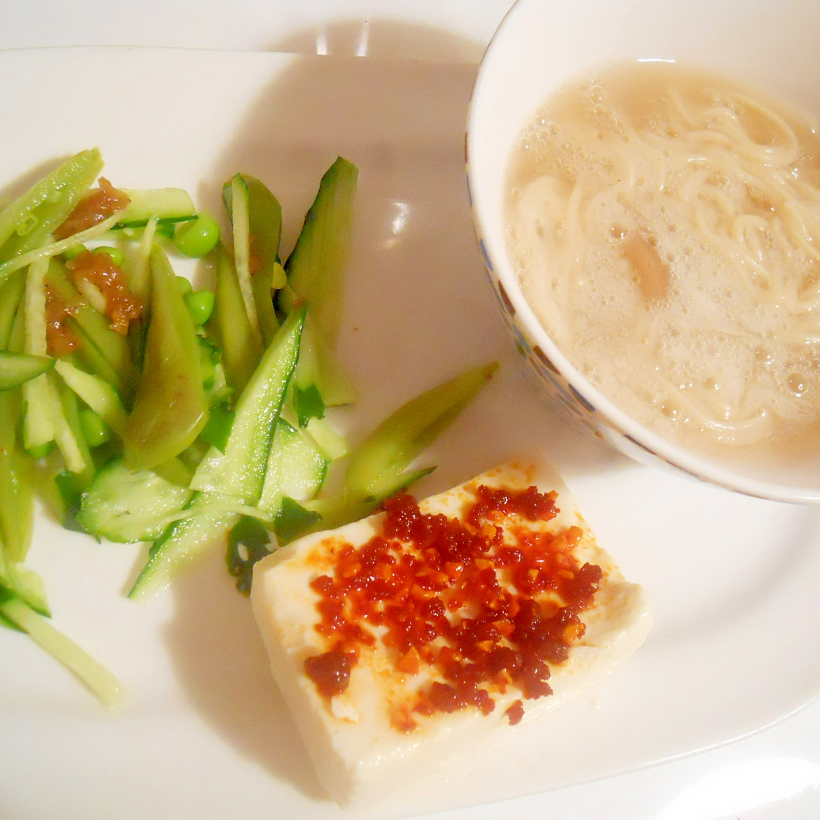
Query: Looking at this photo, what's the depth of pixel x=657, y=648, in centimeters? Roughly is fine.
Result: about 22 cm
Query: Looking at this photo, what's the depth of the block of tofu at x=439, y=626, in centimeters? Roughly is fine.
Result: about 20 cm
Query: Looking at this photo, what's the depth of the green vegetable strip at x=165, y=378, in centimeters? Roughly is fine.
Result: about 21 cm
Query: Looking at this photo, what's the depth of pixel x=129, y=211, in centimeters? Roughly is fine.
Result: about 22 cm
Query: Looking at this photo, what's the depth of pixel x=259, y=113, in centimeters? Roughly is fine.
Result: about 24 cm
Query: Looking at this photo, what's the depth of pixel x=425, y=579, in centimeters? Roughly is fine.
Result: about 20 cm
